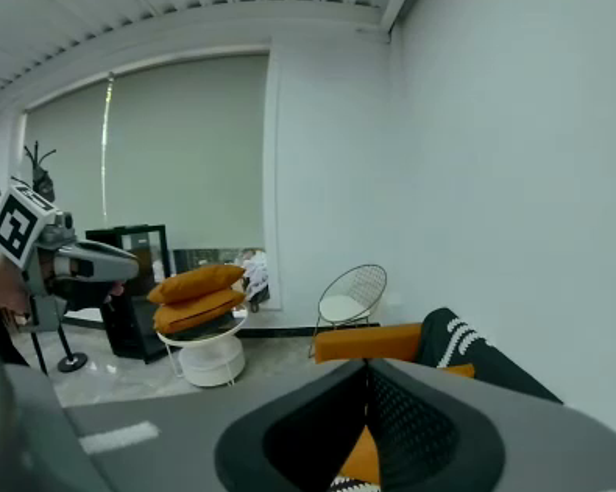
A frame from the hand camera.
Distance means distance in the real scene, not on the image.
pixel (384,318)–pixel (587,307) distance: 161.8 cm
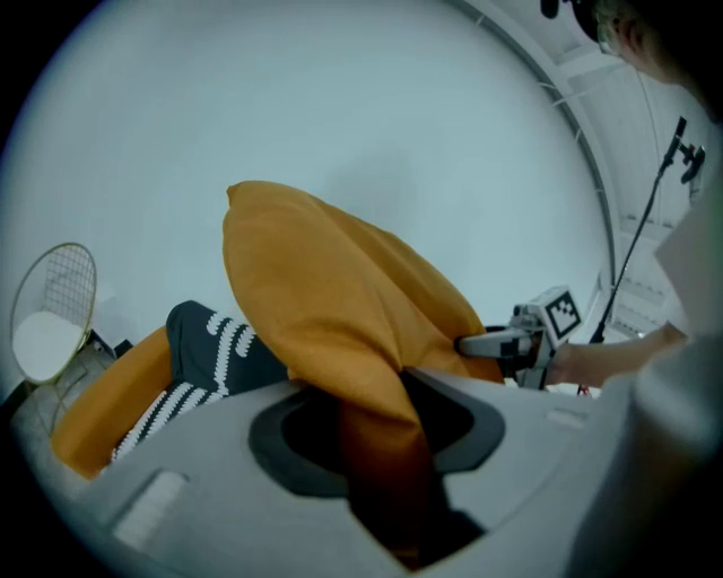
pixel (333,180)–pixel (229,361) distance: 72.3 cm
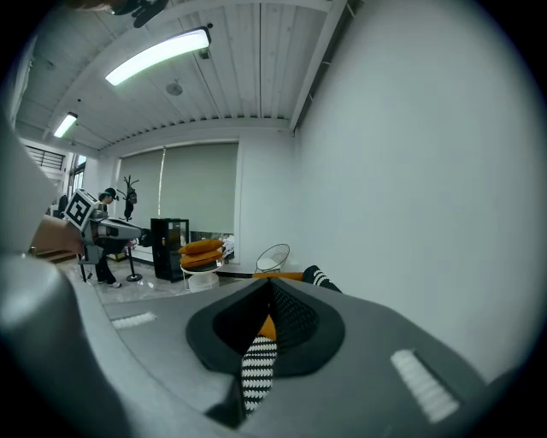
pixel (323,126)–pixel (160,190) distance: 298.5 cm
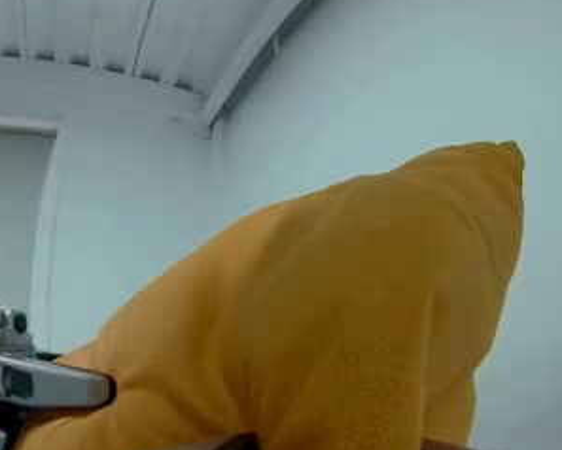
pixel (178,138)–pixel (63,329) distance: 133.4 cm
